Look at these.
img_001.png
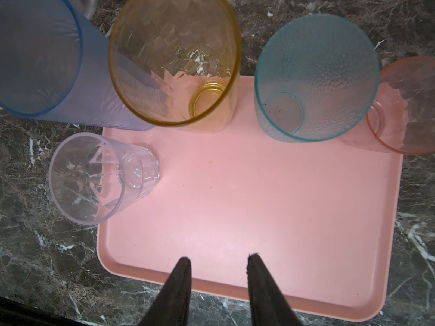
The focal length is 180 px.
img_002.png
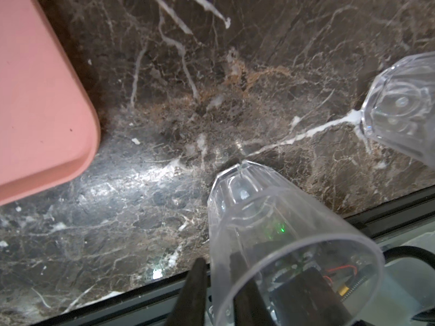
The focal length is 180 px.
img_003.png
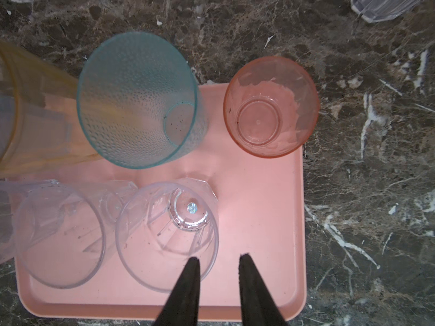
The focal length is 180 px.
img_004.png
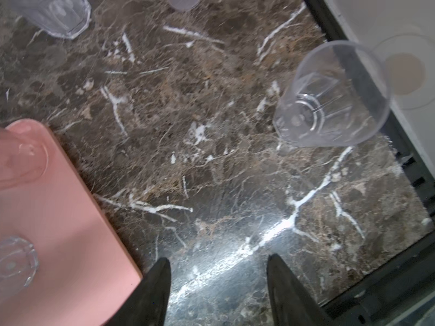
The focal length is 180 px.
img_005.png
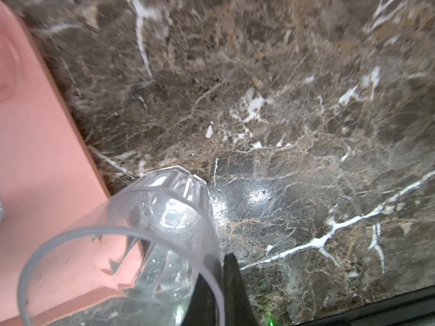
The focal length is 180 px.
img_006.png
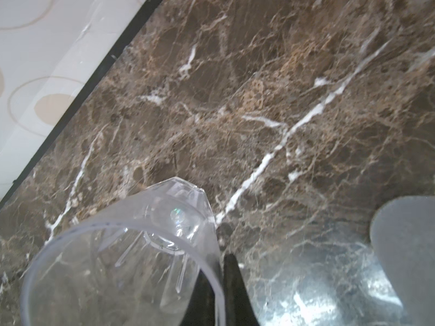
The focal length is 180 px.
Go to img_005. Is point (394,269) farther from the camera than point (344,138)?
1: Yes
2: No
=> 1
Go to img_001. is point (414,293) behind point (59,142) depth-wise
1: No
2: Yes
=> 1
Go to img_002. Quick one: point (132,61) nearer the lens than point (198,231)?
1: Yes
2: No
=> 1
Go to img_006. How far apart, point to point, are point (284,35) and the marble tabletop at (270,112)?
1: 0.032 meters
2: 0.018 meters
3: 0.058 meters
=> 3
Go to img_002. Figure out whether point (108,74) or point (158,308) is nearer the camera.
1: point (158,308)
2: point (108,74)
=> 2
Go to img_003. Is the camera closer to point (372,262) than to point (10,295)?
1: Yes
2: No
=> 1
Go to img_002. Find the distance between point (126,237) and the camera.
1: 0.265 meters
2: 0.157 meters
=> 2
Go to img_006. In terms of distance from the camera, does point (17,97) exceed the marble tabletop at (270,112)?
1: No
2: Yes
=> 2
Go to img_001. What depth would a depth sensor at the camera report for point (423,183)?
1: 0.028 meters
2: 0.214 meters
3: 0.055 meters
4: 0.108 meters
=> 2
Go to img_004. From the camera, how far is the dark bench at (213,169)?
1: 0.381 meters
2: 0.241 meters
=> 2
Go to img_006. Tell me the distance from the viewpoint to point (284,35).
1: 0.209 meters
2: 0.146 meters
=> 2
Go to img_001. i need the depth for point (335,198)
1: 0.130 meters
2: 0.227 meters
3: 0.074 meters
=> 2
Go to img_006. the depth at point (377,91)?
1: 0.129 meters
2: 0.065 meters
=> 1
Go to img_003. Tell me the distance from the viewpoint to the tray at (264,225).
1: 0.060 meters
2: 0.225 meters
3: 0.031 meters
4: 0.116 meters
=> 2
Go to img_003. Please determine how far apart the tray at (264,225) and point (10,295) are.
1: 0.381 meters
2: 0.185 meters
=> 1
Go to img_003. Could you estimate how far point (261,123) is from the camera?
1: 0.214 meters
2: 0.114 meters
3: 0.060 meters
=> 1
